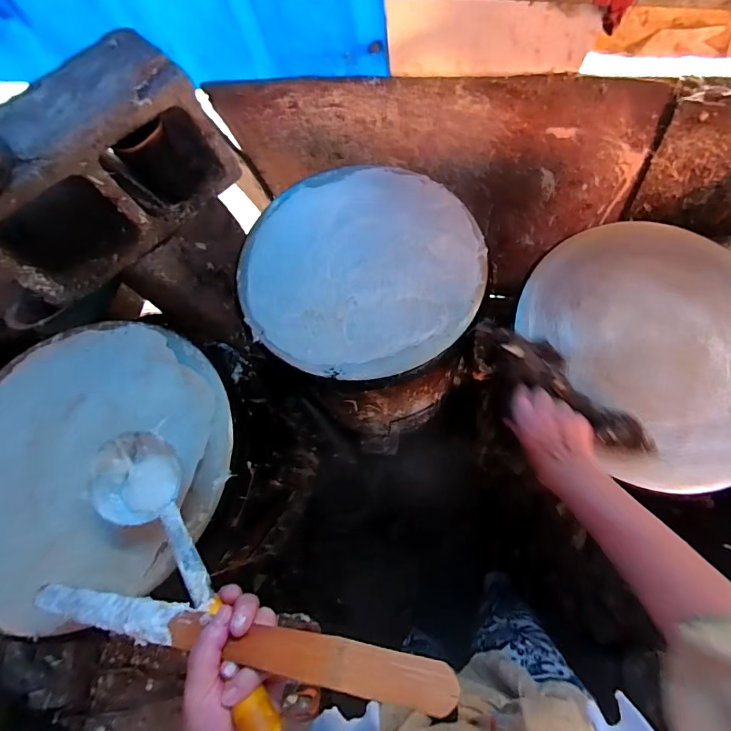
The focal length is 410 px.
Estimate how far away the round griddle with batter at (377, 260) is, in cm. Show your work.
Endpoints: (237, 273), (488, 273)
True size ≈ 37.9 cm
Size in the image = 488 - 237 = 251 px
Distance = focal length * true size / size in the image = 410 * 37.9 / 251 = 61.9 cm
